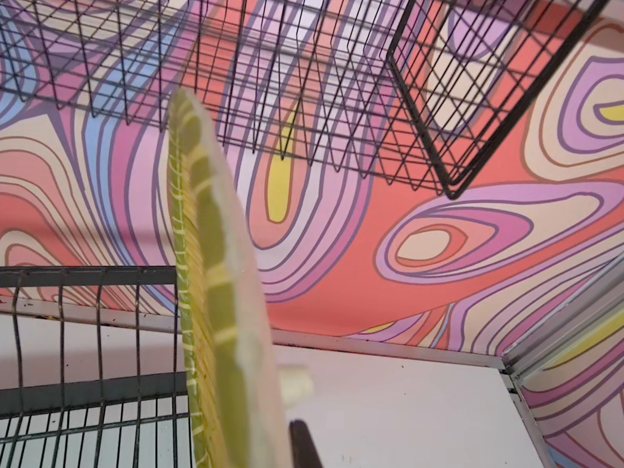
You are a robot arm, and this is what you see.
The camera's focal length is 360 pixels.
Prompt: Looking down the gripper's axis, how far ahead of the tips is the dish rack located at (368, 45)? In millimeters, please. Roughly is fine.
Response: 276 mm

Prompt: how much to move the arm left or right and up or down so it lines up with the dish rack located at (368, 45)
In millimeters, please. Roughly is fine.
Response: 86 mm right and 89 mm up

